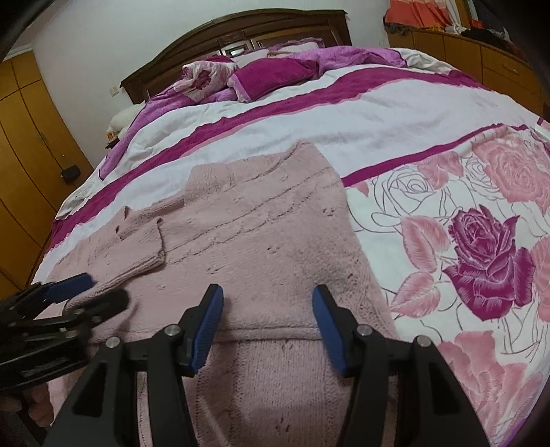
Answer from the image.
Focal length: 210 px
1. How far is the surface at (327, 238) from me, looking through this camera? Measure in m.
Approx. 0.129m
2. Work out how far the surface at (248, 286) is from the camera's viewpoint. Measure in m.
Approx. 0.127m
3. Estimate the distance between the camera and the surface at (295, 193). Measure in m.
Approx. 0.168m
4. is the surface at (110, 252) closer than 0.09m to the camera
Reply YES or NO.
NO
5. closer to camera: the surface at (173, 349) or the surface at (123, 334)?
The surface at (173, 349)
6. Guess how far the surface at (184, 332) is from the lens. Measure in m.
Approx. 0.076m
